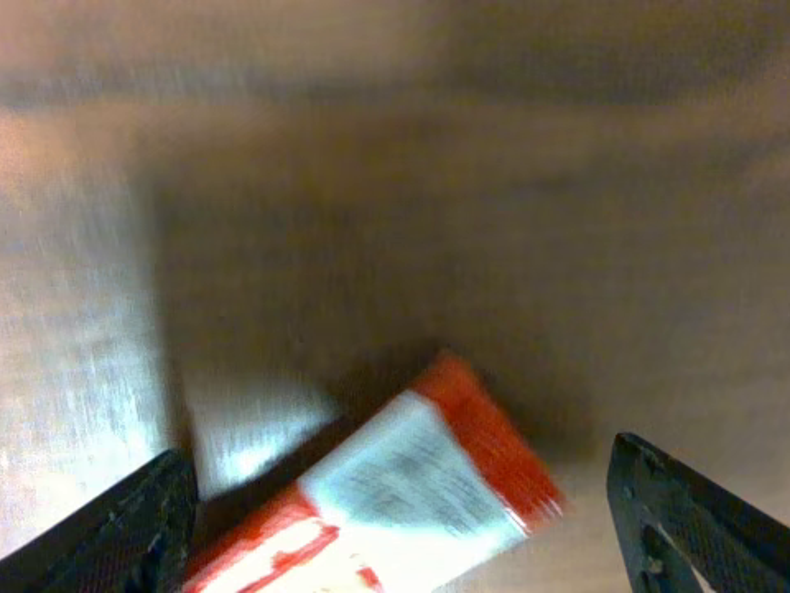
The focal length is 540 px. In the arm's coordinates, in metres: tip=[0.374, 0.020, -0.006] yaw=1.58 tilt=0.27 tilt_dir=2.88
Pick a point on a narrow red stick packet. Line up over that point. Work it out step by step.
Narrow red stick packet: pixel (430, 493)
Where the gripper would land: (385, 490)
Gap right in the picture ≈ 0.007 m
Gap up in the picture ≈ 0.003 m
Picture right, in the arm's axes = (cos(yaw), sin(yaw)) = (cos(1.58), sin(1.58)) = (-0.009, 1.000)
Picture up, in the arm's axes = (-sin(yaw), cos(yaw)) = (-1.000, -0.009)
Move = gap right * picture right + gap up * picture up = 0.007 * (-0.009, 1.000) + 0.003 * (-1.000, -0.009) = (-0.003, 0.007) m
Target = tip + move = (0.374, 0.020) + (-0.003, 0.007) = (0.371, 0.027) m
Length of the move = sqrt((-0.003)^2 + 0.007^2) = 0.008 m
Already lined up (within 0.02 m)? 0.008 < 0.02, so yes
